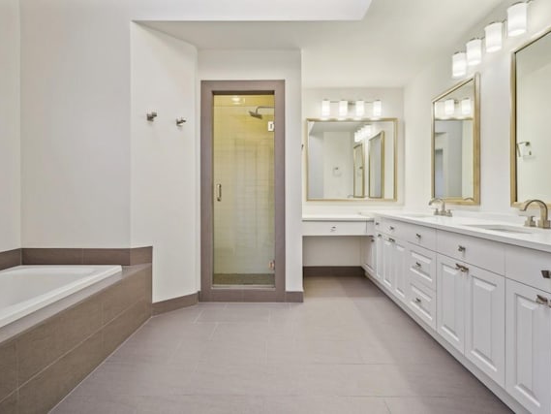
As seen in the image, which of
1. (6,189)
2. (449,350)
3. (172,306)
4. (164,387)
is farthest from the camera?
(172,306)

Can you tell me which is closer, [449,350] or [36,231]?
[449,350]

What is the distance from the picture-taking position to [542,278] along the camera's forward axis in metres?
1.27

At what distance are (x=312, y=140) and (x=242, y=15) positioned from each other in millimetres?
1733

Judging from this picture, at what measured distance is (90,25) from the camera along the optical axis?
254cm

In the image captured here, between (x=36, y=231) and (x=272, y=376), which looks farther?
(x=36, y=231)

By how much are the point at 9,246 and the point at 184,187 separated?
4.44 ft

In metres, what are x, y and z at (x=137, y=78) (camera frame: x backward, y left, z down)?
(-2.59, 1.10, -1.02)

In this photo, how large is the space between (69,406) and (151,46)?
253 cm

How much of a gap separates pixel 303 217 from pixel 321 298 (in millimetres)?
852

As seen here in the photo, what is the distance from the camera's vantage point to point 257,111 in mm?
3321

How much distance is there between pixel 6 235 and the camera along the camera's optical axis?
241cm

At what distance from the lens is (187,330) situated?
8.01 ft

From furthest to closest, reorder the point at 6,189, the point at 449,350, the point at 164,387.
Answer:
the point at 6,189, the point at 449,350, the point at 164,387

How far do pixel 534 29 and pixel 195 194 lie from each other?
2734 mm

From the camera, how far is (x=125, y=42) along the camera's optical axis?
2559 millimetres

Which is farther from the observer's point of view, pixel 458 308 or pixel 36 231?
pixel 36 231

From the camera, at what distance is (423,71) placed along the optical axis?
347 cm

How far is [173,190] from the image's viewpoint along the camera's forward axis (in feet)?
9.35

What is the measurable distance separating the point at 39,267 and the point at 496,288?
2.94m

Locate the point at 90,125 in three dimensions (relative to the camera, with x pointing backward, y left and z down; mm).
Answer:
(-2536, 1437, -632)

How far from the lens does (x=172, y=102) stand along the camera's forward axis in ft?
9.32

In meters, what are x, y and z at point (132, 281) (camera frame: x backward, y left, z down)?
(-2.38, 1.05, 0.54)
